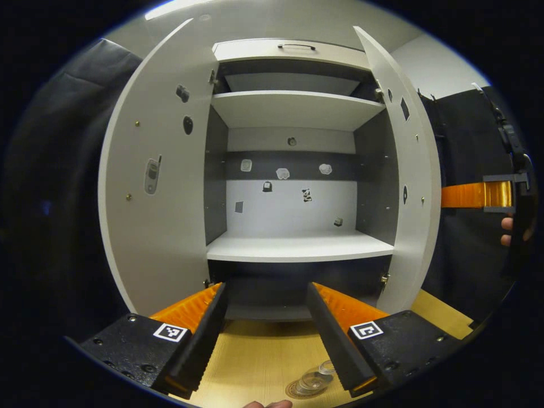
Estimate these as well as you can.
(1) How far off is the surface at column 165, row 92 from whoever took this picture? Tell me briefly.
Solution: Roughly 18.3 centimetres from the viewpoint.
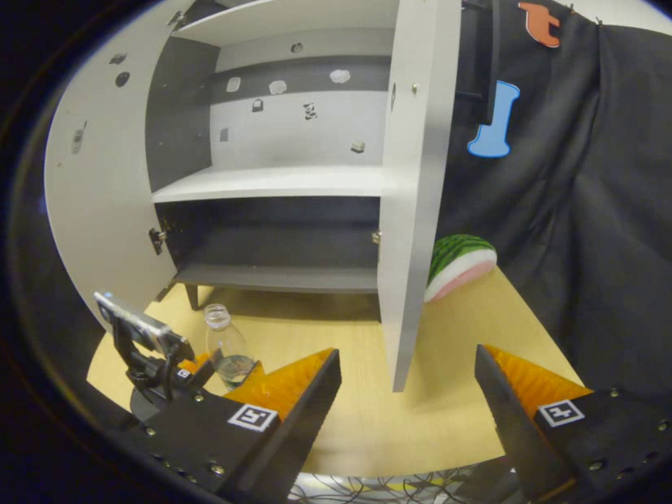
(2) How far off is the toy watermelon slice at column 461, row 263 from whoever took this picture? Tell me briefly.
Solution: Roughly 56.6 centimetres from the viewpoint.
